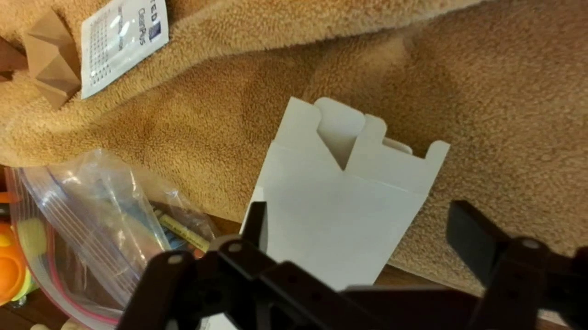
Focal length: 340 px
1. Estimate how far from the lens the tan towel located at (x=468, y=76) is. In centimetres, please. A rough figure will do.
Measured from the camera, the tan towel located at (x=468, y=76) is 18 cm away.
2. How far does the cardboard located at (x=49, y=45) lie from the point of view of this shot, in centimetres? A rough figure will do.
The estimated depth of the cardboard located at (x=49, y=45) from the camera is 22 cm.
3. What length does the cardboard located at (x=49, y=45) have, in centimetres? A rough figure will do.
Lengthwise, the cardboard located at (x=49, y=45) comes in at around 5 cm.
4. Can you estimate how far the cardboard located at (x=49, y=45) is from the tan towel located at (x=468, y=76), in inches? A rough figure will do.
Between the tan towel located at (x=468, y=76) and the cardboard located at (x=49, y=45), the distance is 10 in.
